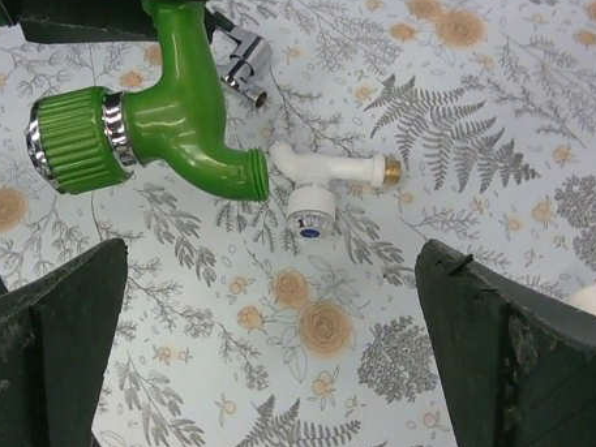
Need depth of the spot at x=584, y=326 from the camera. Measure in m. Somewhere near 0.087m.
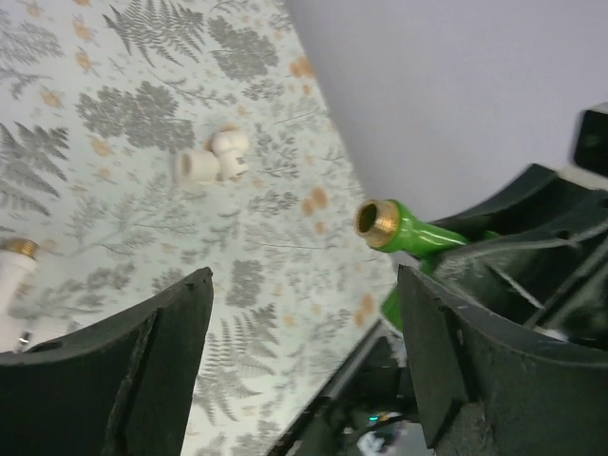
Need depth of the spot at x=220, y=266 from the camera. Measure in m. Somewhere near 0.443m.
